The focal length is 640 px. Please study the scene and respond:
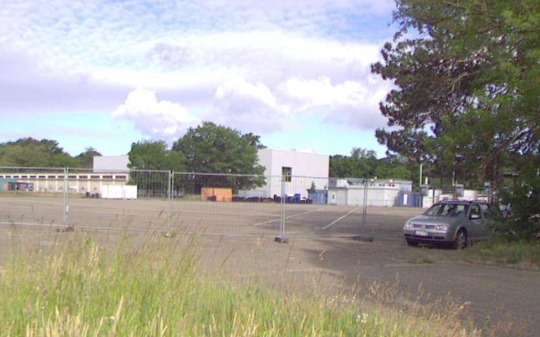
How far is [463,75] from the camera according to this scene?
80.2 feet

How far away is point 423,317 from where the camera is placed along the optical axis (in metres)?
8.16

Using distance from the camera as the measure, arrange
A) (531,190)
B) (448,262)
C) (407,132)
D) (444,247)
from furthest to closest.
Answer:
(407,132), (444,247), (531,190), (448,262)

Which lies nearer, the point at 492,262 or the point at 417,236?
the point at 492,262

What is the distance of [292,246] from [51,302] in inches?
508

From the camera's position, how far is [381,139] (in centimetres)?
2464

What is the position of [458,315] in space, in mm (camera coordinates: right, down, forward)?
(2404, 1823, 8437)

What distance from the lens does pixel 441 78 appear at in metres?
24.1

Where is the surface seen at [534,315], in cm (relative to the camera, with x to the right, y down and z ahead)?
(343, 186, 866)

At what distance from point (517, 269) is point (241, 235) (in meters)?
9.07

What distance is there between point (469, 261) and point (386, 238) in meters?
6.01

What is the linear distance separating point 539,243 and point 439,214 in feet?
14.4

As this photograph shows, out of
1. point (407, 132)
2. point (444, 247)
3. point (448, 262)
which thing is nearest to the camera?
point (448, 262)

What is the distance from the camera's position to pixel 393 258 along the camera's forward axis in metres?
16.1

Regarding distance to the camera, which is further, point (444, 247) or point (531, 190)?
point (444, 247)

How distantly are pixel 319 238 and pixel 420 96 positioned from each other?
666 cm

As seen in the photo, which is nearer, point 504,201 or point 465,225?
point 504,201

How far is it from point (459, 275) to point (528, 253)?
13.9 ft

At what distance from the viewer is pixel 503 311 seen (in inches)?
345

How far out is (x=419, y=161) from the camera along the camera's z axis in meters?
24.2

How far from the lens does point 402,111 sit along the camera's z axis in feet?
80.6

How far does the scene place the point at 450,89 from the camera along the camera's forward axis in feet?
78.2

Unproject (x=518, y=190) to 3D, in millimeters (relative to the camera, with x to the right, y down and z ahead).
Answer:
(6315, 564, 17178)
